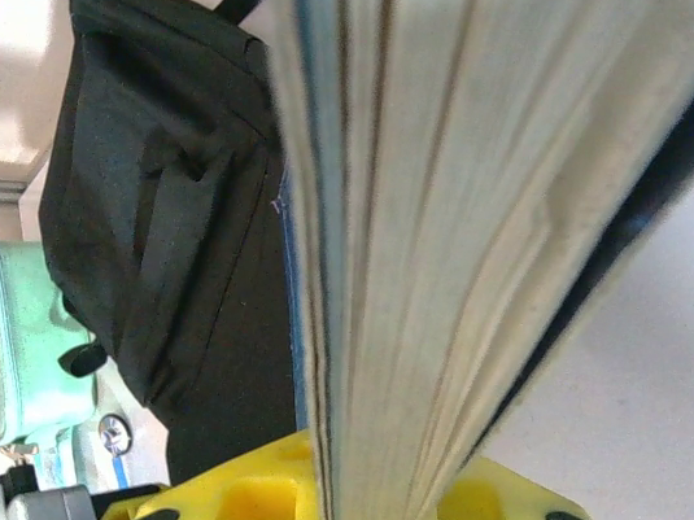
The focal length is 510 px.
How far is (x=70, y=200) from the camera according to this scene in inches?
17.08

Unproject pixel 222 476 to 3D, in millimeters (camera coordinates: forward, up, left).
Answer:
(72, -31, 18)

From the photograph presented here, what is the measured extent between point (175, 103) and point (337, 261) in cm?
32.0

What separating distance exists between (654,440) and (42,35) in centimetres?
61.0

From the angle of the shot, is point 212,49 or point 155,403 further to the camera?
point 155,403

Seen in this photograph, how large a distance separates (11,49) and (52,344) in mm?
314

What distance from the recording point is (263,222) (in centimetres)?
31.9

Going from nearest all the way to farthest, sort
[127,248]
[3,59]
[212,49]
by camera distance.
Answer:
1. [212,49]
2. [127,248]
3. [3,59]

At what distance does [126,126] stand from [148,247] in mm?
86

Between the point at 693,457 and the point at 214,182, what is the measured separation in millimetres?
282

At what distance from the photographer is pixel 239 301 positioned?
1.133 feet

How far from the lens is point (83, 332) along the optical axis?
0.595 m

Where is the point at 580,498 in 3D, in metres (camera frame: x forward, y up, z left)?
(0.221, -0.106, -0.104)

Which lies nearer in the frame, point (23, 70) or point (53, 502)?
point (53, 502)

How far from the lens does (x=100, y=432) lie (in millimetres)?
554

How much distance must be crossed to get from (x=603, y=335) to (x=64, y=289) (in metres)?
0.453

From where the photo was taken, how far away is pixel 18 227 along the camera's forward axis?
0.814 m

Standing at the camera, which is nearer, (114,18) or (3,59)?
(114,18)

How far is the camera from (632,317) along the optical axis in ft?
0.675

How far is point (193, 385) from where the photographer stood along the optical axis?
38.6cm

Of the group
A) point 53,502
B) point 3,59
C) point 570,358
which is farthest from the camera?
point 3,59

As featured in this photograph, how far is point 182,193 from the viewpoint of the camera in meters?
0.335

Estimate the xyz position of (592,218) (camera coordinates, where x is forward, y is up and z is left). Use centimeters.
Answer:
(5.2, 0.4, -2.5)
